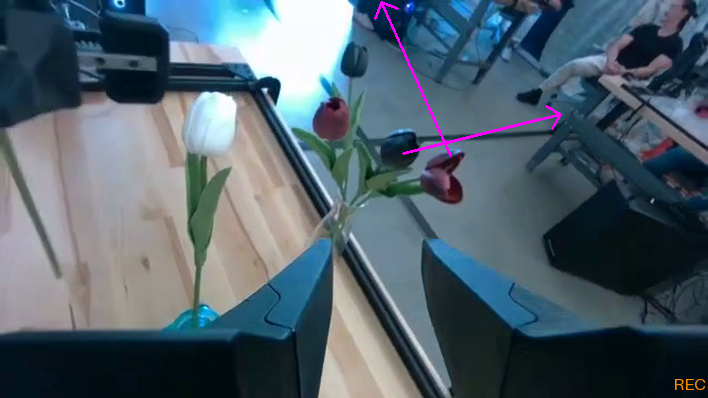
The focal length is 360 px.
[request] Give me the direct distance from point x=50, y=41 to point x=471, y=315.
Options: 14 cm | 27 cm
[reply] 27 cm
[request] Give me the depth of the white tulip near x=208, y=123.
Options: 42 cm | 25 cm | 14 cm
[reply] 25 cm
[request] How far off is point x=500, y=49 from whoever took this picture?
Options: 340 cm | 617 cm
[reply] 340 cm
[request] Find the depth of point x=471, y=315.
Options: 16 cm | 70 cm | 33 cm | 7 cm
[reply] 7 cm
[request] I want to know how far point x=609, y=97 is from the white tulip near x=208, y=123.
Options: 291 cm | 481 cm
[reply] 291 cm
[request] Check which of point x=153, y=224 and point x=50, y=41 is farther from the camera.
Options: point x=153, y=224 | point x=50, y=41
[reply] point x=153, y=224
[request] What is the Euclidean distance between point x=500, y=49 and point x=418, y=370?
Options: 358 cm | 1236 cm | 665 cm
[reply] 358 cm
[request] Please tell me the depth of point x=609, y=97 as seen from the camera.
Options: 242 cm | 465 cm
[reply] 242 cm
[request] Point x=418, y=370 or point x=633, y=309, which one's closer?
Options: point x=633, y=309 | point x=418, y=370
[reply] point x=418, y=370
